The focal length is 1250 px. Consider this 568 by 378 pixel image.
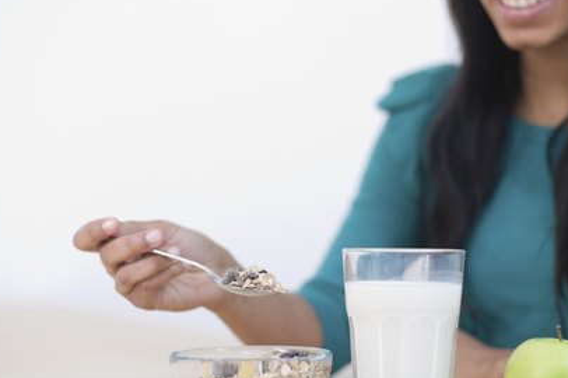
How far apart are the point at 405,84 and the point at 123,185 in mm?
2110

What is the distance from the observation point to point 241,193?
4.19m

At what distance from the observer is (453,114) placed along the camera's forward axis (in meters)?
2.04

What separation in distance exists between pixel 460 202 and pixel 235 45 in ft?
7.58

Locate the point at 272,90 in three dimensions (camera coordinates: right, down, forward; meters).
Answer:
(-0.04, -0.33, 4.17)

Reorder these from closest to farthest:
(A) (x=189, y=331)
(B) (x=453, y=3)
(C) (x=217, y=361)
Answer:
1. (C) (x=217, y=361)
2. (B) (x=453, y=3)
3. (A) (x=189, y=331)

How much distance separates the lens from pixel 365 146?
4204mm

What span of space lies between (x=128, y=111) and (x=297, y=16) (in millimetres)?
648

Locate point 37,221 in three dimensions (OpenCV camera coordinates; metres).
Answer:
(-0.84, 0.11, 4.26)

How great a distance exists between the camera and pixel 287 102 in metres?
4.17

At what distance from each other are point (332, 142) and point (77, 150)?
2.79 ft

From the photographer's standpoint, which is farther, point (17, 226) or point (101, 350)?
point (17, 226)

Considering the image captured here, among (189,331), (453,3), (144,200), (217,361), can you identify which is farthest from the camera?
(144,200)

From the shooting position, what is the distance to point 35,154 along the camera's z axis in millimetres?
4212

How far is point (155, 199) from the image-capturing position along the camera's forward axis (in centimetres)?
416

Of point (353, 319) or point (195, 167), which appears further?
point (195, 167)

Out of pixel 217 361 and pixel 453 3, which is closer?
pixel 217 361

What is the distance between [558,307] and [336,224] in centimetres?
240

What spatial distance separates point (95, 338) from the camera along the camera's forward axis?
2.36 meters

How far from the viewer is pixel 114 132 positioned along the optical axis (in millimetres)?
4182

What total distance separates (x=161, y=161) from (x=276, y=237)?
0.46m

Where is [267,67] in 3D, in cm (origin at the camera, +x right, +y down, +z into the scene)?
(-5, -40, 417)

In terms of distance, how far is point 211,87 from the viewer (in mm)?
4149
